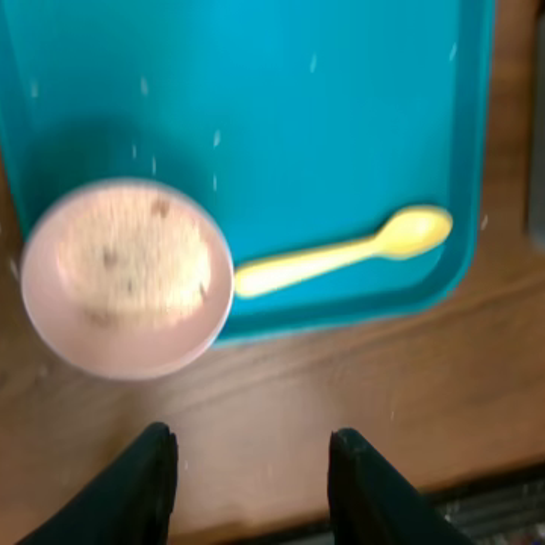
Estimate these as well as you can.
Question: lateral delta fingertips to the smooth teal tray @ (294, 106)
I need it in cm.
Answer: 2.6 cm right.

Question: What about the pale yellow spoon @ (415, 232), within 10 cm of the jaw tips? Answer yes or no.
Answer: No.

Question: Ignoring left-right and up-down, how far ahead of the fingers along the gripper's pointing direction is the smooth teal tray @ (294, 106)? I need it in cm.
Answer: 25.6 cm.

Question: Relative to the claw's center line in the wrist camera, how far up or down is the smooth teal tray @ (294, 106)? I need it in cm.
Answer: 3.0 cm up.

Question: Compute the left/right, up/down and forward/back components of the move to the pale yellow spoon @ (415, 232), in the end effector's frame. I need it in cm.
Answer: 11.4 cm right, 5.4 cm down and 25.4 cm forward.

